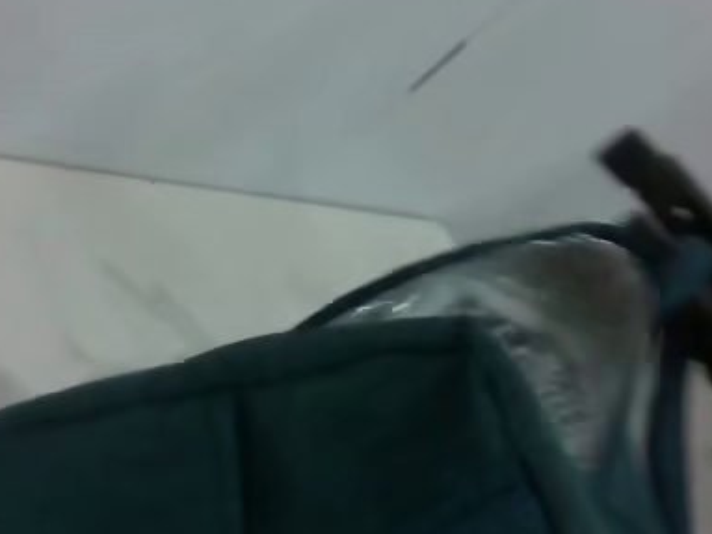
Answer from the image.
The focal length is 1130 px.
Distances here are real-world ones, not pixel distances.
The distance from pixel [207, 157] to pixel [253, 278] is 7.2 centimetres.
From the viewpoint of this photo, pixel [387, 118] is 66.0 centimetres away.
Pixel [508, 216] is at a depth of 94.5 centimetres.
The real-world distance between pixel [508, 216] and pixel [32, 391] is approximately 57.4 centimetres.
Of the pair pixel [389, 127] and pixel [32, 391], the one farther out is pixel [389, 127].
Of pixel [207, 157] and pixel [471, 186], the one sitting further away is pixel [471, 186].
